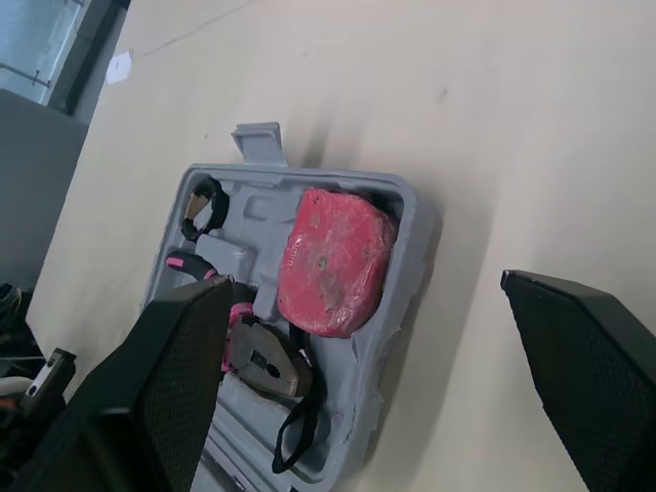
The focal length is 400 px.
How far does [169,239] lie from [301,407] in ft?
0.575

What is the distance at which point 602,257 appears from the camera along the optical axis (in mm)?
120

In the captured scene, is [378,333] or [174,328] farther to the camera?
[378,333]

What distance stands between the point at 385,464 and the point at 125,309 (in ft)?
1.050

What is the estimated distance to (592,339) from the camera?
67mm

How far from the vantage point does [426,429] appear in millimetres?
143

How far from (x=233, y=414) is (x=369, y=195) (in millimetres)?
132

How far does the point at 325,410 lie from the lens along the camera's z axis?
166 millimetres

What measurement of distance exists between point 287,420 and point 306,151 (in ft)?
0.469

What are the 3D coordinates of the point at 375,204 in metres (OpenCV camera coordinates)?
(0.019, -0.018, 0.166)

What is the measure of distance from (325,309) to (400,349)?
33mm

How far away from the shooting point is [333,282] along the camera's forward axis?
0.161m

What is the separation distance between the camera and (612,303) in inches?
2.81

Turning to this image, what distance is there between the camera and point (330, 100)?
0.748 feet

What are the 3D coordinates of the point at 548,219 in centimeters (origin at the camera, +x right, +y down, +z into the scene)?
(7.2, -0.9, 13.1)

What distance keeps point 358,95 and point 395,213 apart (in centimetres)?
8.5

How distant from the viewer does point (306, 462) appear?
6.40 inches

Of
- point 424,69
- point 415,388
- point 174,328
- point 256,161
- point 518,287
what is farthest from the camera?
point 256,161

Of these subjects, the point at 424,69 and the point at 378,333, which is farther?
the point at 424,69

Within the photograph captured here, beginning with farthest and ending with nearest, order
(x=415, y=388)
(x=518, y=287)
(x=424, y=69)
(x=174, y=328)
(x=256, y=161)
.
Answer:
(x=256, y=161) > (x=424, y=69) > (x=415, y=388) > (x=518, y=287) > (x=174, y=328)

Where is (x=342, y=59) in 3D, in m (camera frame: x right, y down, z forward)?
(0.008, -0.108, 0.230)

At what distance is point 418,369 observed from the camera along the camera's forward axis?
0.151 meters

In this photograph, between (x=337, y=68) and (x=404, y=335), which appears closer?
(x=404, y=335)
